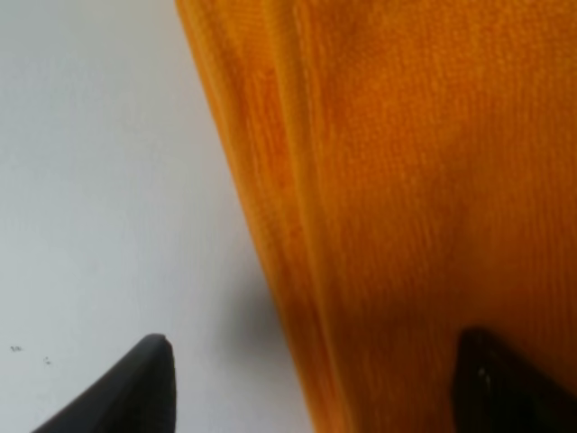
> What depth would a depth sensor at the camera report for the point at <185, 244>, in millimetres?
147 millimetres
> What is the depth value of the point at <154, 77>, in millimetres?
142 millimetres
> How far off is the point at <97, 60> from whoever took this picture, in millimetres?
144 millimetres
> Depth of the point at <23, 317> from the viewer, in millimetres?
157 millimetres
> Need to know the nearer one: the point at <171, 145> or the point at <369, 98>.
the point at <369, 98>
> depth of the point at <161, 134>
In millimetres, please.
144 millimetres
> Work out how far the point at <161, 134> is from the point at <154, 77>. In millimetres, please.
15 millimetres
